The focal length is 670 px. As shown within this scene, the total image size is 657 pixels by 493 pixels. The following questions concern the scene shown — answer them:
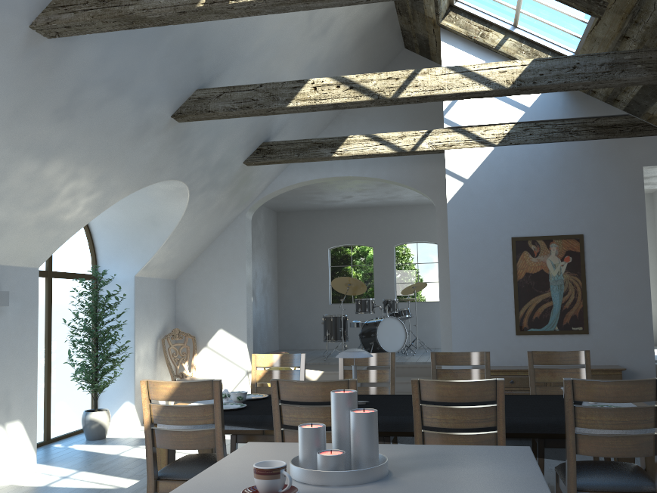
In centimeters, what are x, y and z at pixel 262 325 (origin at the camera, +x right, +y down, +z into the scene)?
(-129, 155, 1316)

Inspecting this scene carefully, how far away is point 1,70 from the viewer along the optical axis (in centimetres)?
415

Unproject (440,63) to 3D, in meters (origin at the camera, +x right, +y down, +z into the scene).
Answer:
(1.46, -2.38, 8.77)

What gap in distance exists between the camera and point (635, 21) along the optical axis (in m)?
5.28

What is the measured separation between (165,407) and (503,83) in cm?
363

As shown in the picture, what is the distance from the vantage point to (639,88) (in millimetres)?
6368

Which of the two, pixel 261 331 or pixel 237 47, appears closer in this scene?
pixel 237 47

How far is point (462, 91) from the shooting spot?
18.0 ft

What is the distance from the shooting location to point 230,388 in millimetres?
9003

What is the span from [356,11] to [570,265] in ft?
11.5

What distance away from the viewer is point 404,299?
41.8ft

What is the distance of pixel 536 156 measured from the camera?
722cm

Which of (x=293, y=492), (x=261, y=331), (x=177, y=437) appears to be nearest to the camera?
(x=293, y=492)

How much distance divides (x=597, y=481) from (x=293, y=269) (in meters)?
11.2

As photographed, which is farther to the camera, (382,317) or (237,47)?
(382,317)

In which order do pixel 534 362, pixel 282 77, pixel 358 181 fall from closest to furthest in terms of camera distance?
pixel 534 362
pixel 282 77
pixel 358 181

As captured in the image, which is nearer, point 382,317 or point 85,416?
point 85,416

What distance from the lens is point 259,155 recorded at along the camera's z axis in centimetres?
787

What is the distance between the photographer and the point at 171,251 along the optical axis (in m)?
8.40

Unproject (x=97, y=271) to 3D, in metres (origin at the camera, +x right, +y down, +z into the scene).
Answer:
(-2.57, 0.27, 7.46)

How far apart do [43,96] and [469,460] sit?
3830 millimetres

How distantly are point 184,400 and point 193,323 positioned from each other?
5665 millimetres

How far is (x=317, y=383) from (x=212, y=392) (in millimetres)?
602
